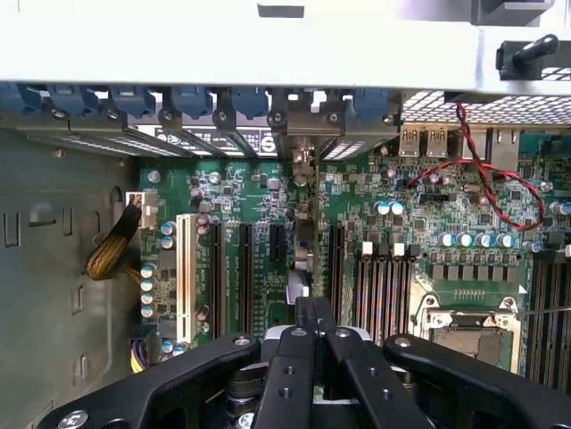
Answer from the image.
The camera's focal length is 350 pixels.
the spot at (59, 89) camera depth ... 11.3 cm.
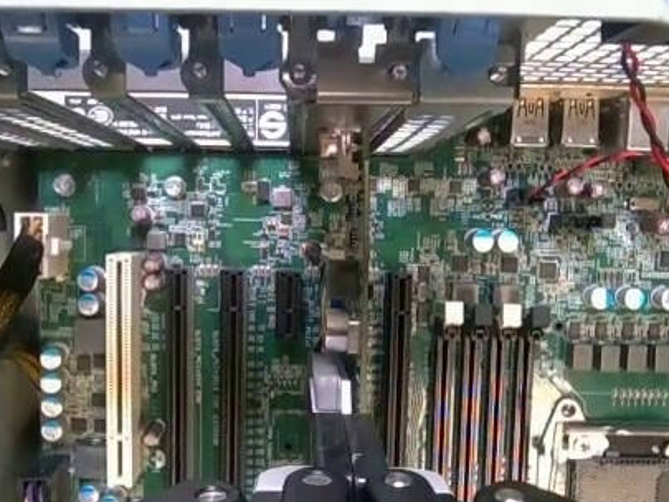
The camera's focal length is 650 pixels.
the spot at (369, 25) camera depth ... 13.3 cm.
